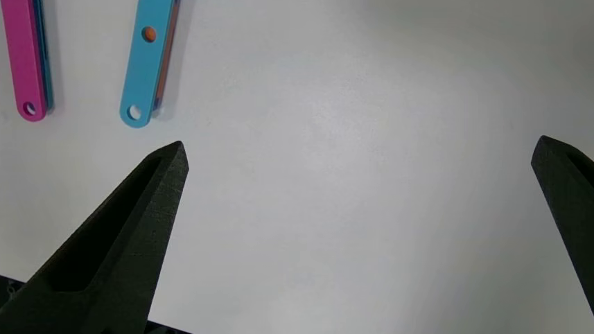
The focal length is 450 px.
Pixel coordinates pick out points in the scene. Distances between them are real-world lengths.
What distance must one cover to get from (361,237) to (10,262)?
0.291m

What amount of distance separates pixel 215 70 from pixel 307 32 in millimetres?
63

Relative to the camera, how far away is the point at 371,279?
306 mm

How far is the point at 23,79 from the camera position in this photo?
1.004ft

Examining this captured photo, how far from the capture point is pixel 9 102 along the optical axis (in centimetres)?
33.0

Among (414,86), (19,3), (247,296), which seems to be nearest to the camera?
(414,86)

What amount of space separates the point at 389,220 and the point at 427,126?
66 mm

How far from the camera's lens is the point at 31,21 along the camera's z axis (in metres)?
0.292

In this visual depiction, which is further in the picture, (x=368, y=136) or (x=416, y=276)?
(x=416, y=276)

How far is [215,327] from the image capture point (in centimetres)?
35.3

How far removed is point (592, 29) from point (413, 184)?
5.02 inches

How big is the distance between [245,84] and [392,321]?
0.191 meters

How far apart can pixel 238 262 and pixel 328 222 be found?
0.250 feet

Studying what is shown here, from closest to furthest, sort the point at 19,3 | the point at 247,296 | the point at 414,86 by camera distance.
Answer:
the point at 414,86
the point at 19,3
the point at 247,296

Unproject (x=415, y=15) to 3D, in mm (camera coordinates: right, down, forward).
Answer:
(66, -84, 246)

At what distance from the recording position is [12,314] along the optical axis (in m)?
0.078

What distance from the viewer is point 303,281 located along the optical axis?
1.049ft

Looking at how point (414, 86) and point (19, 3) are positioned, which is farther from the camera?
point (19, 3)

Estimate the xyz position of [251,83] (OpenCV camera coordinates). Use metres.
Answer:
(-0.027, -0.051, 0.281)

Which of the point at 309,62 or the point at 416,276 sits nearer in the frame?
the point at 309,62

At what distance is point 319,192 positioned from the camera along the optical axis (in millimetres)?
294

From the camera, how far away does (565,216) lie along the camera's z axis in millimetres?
110

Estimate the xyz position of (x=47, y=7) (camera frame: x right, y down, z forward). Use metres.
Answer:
(-0.158, -0.102, 0.298)
